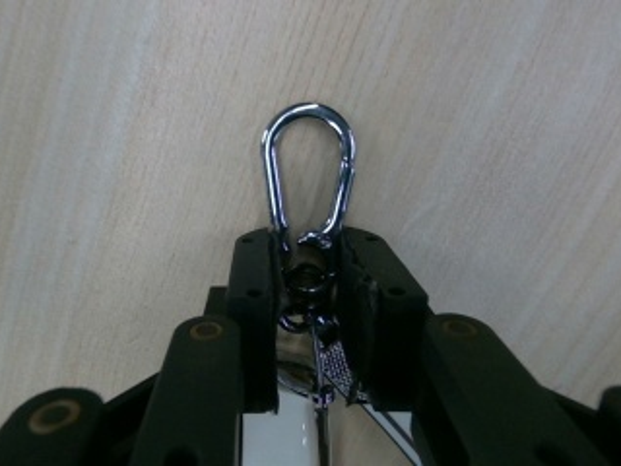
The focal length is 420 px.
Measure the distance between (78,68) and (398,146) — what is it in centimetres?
7.9

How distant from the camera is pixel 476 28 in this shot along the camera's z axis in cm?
10.0

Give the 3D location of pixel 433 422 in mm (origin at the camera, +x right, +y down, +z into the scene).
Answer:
(19, 29, 66)

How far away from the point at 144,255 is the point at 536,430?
3.60 inches

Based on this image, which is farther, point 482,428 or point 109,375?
point 109,375

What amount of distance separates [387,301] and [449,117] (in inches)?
2.20

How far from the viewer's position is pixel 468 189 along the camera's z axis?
10.9 cm

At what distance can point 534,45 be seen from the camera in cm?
10.1

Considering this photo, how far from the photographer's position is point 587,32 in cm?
10.2

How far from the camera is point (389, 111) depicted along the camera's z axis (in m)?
0.103

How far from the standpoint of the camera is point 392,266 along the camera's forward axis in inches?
3.09

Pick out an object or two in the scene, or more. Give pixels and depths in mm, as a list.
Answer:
- shiny chrome carabiner clip (309, 169): 105 mm
- pale wooden table (37, 146): 99 mm

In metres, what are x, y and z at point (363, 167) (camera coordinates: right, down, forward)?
(0.013, -0.016, 0.106)

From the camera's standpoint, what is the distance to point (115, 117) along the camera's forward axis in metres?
0.099

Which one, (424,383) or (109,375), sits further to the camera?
(109,375)

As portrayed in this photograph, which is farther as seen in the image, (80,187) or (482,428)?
(80,187)

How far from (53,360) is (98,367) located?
1.3cm

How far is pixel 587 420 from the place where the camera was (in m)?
0.065
